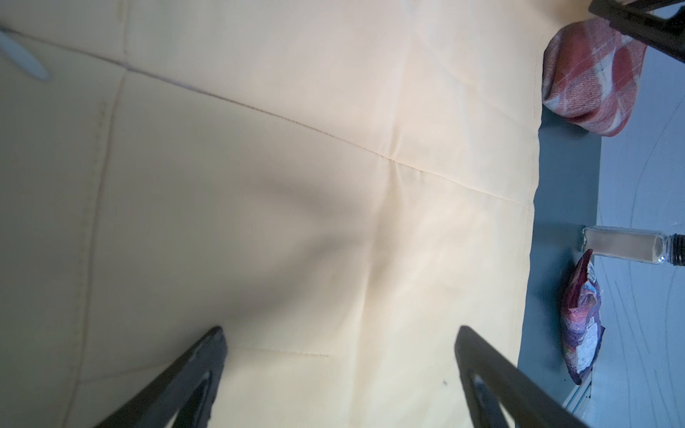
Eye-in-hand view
| camera depth of the yellow skirt at (259, 186) | 10.3 centimetres |
| the surface at (577, 87) camera distance | 26.5 centimetres |
| depth of the surface at (176, 145) | 8.7 centimetres |
| front-most of the surface at (66, 339), the surface at (230, 387) | the surface at (66, 339) |
| the surface at (242, 44) distance from viewpoint | 9.5 centimetres |
| 3D dist the yellow skirt at (259, 186) to the surface at (66, 339) | 7.5 centimetres |
| nearer to lens (the surface at (110, 341) / the surface at (485, 153)) | the surface at (110, 341) |
